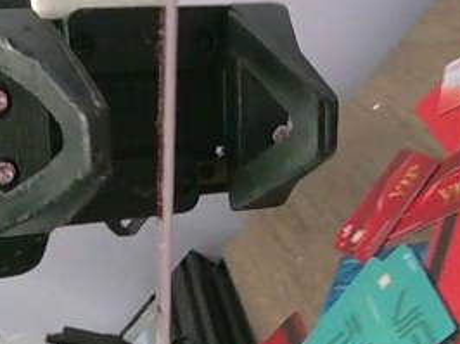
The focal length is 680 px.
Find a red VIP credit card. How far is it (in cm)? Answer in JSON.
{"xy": [415, 168], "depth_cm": 49.9}
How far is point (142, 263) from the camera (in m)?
0.79
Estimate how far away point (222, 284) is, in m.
0.68
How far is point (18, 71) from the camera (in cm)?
17.8
